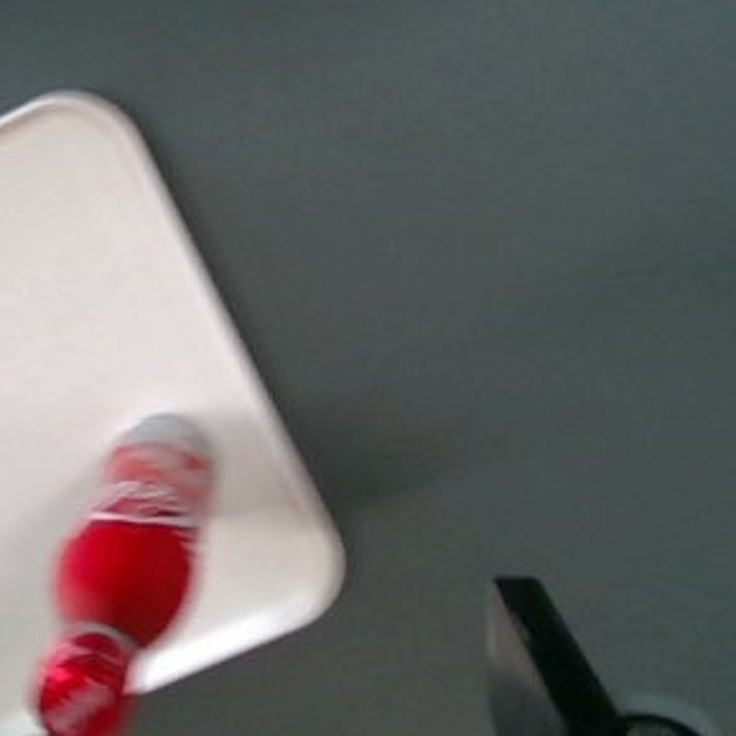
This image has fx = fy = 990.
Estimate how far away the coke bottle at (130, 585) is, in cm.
33.0
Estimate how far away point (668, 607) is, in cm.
45.7
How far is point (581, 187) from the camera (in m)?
0.43
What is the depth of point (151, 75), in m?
0.43
